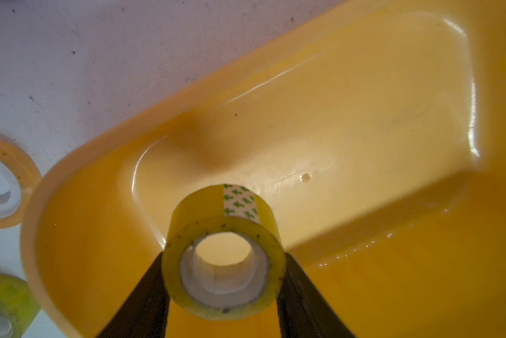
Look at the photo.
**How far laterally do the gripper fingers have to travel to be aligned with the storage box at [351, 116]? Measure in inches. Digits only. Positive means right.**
3.1

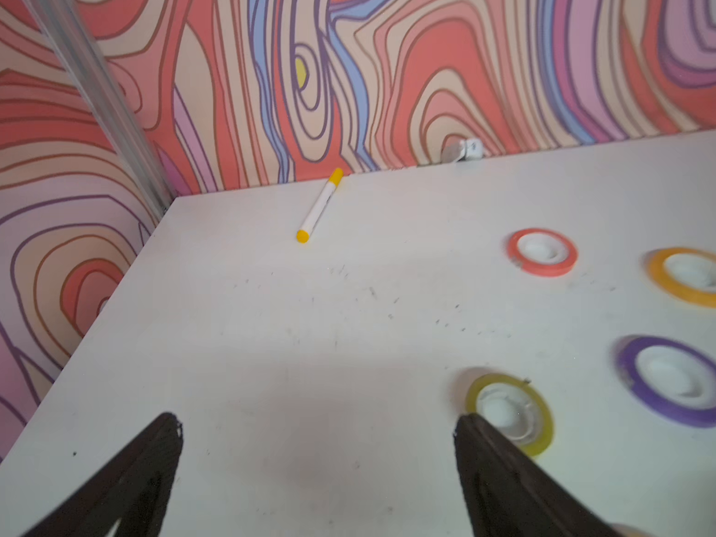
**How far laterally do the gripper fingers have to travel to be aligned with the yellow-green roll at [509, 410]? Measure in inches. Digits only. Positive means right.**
5.2

